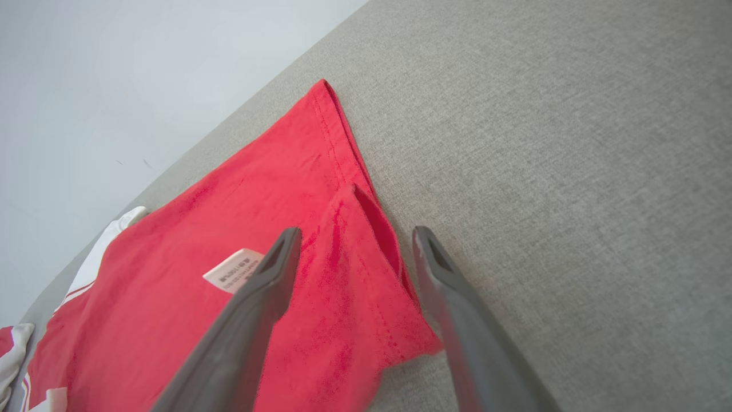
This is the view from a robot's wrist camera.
Query: From the camera, how far is the white label at (234, 269)? Report lengths in cm. Just the number.
Result: 13.1
Query: From the camera, how far is the spot at pixel (368, 292)? Report lengths in cm. Just the number.
Result: 12.5
Query: From the camera, how far is the spot at pixel (404, 198)? Report lengths in cm. Just the number.
Result: 14.5
Query: From the camera, how far is the spot at pixel (575, 99)? Report lengths in cm. Just the number.
Result: 12.7
Query: From the camera, how far is the spot at pixel (147, 386)? Report lengths in cm. Just the number.
Result: 17.9
Query: From the camera, how far is the spot at pixel (309, 343)? Report lengths in cm. Just the number.
Result: 13.5
Query: Say the depth of the spot at pixel (570, 165). Report lengths in cm. Just the number.
Result: 11.5
